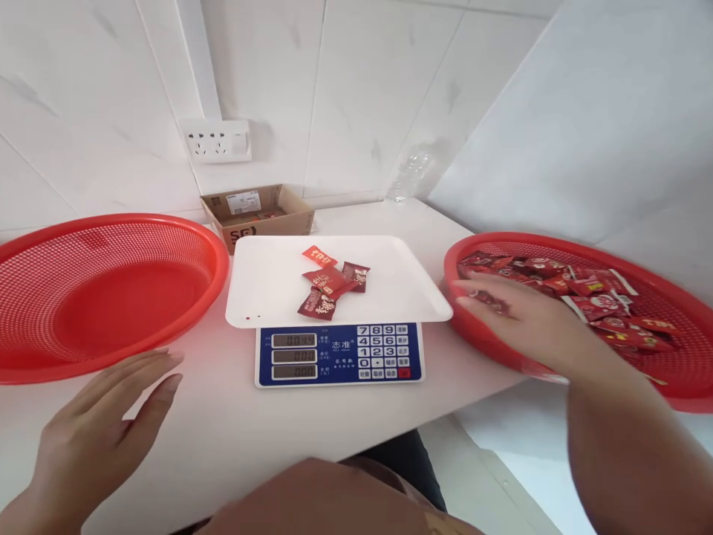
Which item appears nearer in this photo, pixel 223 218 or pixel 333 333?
pixel 333 333

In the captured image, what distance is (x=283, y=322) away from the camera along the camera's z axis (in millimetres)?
292

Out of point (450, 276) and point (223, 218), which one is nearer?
point (450, 276)

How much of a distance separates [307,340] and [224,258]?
197mm

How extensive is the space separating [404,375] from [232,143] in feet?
1.871

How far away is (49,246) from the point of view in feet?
0.864

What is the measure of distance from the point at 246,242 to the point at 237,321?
17.1cm

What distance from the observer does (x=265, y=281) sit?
12.42 inches

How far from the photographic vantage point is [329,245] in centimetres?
40.6

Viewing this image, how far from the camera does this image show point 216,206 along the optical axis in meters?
0.469

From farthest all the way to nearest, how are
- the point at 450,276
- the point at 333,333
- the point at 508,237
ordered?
the point at 508,237 → the point at 450,276 → the point at 333,333

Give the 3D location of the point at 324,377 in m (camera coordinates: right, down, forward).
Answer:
(-0.043, 0.196, 0.313)

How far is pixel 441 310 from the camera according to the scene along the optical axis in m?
0.363

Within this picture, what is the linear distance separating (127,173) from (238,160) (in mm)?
213

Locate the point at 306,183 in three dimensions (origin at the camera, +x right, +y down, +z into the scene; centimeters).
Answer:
(-12.4, -27.8, 57.6)

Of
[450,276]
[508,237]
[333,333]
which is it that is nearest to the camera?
[333,333]

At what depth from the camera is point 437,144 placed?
645 mm

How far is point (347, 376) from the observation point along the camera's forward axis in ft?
1.058

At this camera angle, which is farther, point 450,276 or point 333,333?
point 450,276

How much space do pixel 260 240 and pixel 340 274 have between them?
0.156 meters

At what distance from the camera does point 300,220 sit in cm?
48.2

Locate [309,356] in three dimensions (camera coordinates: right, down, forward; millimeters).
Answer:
(-63, 158, 308)

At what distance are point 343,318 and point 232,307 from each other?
14.9 centimetres
